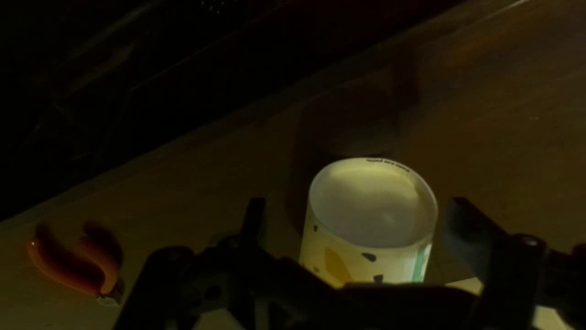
sensor-to-cup at (372,206) distance (centimetres) ... 15.9
range to point (141,233) (centimetres) ... 22.1
point (257,193) camera range (centimetres) ... 19.6
